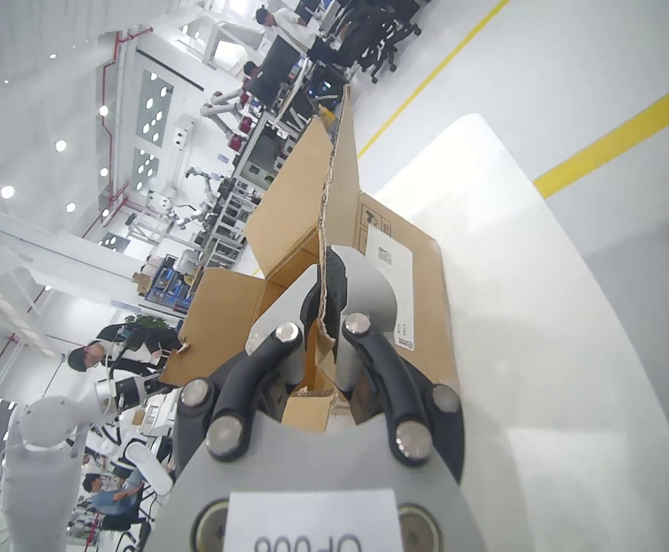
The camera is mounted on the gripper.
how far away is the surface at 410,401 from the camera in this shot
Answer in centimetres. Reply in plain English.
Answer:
In this image, the depth of the surface at 410,401 is roughly 6.3 centimetres.
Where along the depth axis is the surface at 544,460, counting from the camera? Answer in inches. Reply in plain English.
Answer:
Measured from the camera, the surface at 544,460 is 7.3 inches away.
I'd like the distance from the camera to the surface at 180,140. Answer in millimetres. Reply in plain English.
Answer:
The camera sees the surface at 180,140 at a depth of 5142 millimetres.
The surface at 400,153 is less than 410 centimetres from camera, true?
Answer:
yes
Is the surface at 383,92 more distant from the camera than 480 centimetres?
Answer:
no
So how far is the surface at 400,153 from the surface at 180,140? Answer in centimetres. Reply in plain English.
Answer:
Going straight from the surface at 400,153 to the surface at 180,140 covers 527.2 centimetres.
